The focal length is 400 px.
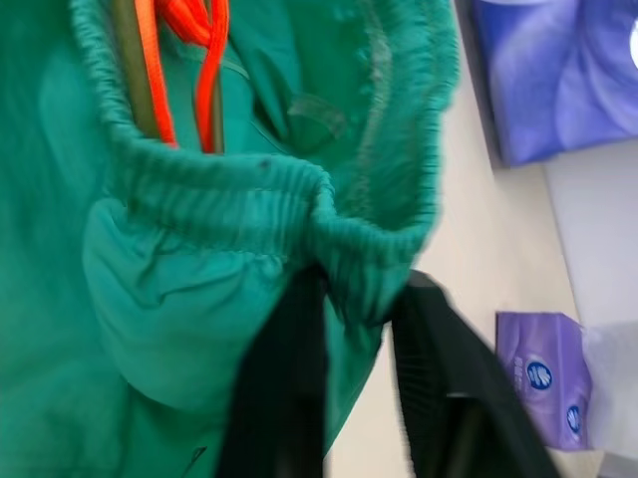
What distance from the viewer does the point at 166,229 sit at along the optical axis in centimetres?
8.7

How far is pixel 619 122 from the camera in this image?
0.365 m

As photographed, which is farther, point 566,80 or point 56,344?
point 566,80

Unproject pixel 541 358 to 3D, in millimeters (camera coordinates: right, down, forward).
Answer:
(205, 107, 352)

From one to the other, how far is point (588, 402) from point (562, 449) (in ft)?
0.170

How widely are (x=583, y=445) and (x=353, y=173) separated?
0.365 meters

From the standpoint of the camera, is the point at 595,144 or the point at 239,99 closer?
the point at 239,99

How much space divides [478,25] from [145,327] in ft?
1.479

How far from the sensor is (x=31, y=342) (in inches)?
4.52

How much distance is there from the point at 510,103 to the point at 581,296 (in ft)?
1.169

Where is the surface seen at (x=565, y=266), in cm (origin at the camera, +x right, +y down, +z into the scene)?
(37.9, 4.0, 58.8)

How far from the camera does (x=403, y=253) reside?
7.6 centimetres

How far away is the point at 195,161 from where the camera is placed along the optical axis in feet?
0.256

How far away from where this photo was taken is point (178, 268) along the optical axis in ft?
0.286

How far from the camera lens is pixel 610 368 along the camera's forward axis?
0.347 metres

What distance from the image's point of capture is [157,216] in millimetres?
86

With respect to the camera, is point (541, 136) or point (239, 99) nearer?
point (239, 99)
